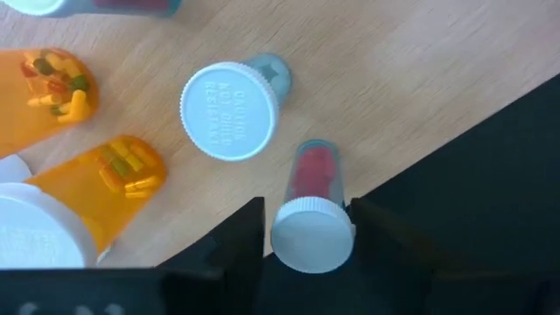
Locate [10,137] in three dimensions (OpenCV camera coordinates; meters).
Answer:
(-0.101, -0.008, 0.104)

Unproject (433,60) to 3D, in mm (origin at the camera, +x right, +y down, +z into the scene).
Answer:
(63, -42, 118)

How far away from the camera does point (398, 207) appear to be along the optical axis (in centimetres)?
15.6

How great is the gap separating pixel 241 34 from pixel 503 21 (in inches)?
4.11

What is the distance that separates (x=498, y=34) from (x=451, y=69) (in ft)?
0.064

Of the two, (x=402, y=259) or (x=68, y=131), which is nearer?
(x=402, y=259)

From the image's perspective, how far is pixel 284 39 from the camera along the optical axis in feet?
0.399

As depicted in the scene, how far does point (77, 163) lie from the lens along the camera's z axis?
0.392 ft

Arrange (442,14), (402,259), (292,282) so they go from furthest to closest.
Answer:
(292,282)
(442,14)
(402,259)

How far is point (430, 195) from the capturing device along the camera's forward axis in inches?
5.96

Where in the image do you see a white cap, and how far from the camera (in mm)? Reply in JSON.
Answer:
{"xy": [229, 110], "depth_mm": 74}

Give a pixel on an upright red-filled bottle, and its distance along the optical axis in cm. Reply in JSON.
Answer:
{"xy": [312, 229], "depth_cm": 8.7}

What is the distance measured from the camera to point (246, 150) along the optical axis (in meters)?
0.078

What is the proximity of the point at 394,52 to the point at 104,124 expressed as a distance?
0.148 metres

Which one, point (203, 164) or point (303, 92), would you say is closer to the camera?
point (303, 92)

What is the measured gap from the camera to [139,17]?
12.5 cm

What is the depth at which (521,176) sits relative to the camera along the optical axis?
141 millimetres

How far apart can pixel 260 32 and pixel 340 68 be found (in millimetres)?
38

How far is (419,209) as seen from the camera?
15.6cm
